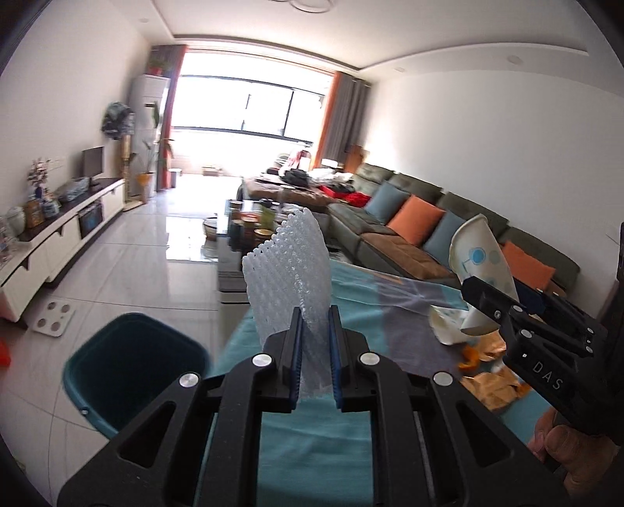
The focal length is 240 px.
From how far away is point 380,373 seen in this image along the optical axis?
0.068m

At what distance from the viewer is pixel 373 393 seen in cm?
6.6

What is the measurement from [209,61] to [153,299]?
4159 millimetres

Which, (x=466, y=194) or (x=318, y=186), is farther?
(x=318, y=186)

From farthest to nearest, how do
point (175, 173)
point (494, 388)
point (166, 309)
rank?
point (175, 173) > point (166, 309) > point (494, 388)

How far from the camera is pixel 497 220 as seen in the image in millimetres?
1462

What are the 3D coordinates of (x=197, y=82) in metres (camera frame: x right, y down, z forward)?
(-2.374, -3.449, 3.550)

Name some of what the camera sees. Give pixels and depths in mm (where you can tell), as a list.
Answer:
- dark teal bin (132, 367): 291 mm
- coffee table (230, 265): 1045 mm
- white foam net sleeve (288, 277)

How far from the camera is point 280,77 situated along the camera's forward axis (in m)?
3.859

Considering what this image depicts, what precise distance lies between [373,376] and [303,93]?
5570mm

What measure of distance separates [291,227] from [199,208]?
304.4 centimetres

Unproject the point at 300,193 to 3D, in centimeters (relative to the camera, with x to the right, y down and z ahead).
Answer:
(-14.4, -62.3, 251.1)

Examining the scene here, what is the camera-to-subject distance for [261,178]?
290.5cm

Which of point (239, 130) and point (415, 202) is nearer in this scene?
point (415, 202)

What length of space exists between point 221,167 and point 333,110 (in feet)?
8.441

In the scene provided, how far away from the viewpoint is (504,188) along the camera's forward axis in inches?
59.31

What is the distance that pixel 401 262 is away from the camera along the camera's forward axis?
152.5 cm

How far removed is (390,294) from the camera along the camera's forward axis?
44.4cm
